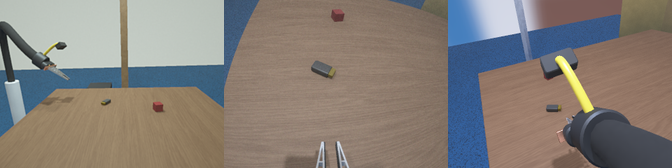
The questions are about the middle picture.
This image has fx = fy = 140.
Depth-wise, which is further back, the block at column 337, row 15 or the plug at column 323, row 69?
the block

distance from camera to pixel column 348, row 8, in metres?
0.537 metres

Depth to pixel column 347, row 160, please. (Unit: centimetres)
23.7 centimetres

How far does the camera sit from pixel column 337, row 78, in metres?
0.330 metres

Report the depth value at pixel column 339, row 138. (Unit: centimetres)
25.7 centimetres

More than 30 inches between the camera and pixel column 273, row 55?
no

